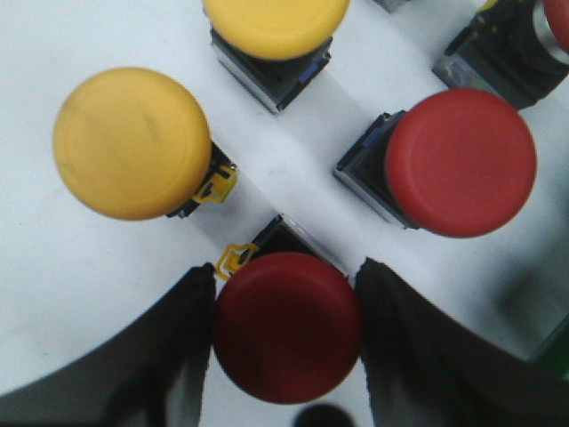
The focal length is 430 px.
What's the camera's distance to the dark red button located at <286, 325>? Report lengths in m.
0.109
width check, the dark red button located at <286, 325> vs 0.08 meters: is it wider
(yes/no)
no
